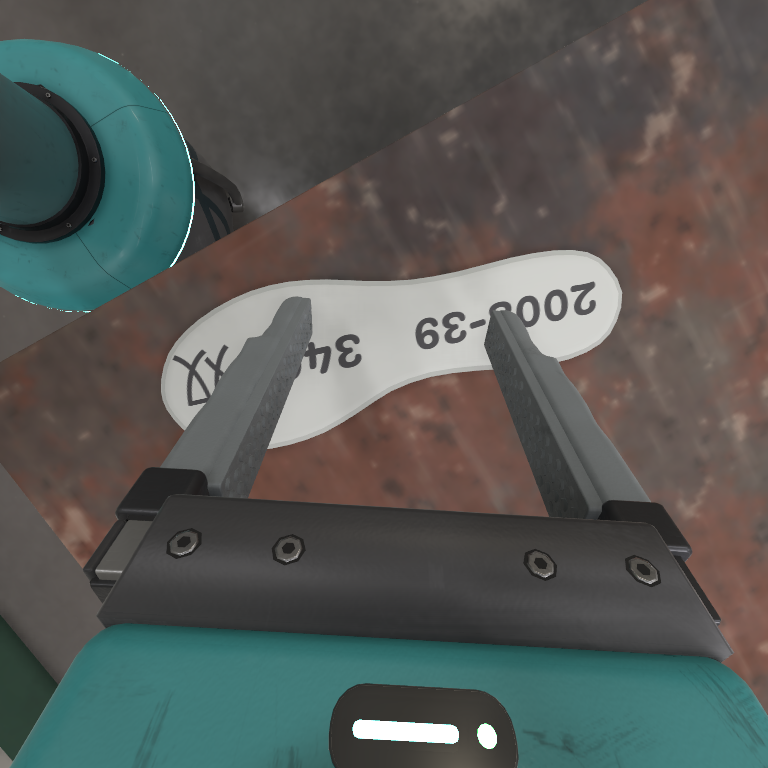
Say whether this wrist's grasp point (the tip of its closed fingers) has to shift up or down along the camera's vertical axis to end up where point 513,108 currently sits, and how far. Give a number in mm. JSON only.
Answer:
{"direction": "up", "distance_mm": 109}

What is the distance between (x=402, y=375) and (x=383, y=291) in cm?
4.4

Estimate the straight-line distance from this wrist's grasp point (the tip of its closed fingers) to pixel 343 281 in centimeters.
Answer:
5.0

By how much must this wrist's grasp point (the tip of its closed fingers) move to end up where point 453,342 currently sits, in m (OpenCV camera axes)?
(0.030, 0.005, 0.037)

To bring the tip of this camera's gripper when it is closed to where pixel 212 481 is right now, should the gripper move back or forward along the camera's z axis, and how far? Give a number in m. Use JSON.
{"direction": "back", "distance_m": 0.087}

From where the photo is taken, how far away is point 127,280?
0.556 metres

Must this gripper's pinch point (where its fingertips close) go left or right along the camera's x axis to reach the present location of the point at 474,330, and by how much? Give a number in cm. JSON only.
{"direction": "right", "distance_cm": 4.0}

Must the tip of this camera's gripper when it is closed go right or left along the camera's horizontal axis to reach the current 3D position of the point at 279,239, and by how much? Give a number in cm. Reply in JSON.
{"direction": "left", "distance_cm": 6.0}

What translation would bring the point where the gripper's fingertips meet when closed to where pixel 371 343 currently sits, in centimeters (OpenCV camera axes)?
(-1.3, 0.6, 3.6)

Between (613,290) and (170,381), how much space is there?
23.5 cm

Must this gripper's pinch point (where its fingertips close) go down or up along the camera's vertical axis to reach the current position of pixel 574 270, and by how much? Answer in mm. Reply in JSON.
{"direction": "up", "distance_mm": 32}

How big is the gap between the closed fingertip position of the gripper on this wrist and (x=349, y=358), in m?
0.046

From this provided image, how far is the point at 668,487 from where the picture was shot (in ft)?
0.718

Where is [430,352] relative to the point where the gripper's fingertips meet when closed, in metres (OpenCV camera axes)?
(0.018, 0.010, 0.037)

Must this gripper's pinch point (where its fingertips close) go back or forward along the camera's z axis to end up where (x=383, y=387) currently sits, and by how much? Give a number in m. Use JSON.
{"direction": "forward", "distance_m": 0.039}

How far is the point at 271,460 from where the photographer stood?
0.212 m

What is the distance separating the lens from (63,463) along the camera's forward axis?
21.0cm

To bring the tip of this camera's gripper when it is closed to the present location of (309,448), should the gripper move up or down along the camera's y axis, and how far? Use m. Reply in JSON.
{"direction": "down", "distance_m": 0.062}

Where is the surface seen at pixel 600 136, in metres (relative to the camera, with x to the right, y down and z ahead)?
(0.108, -0.124, 0.193)
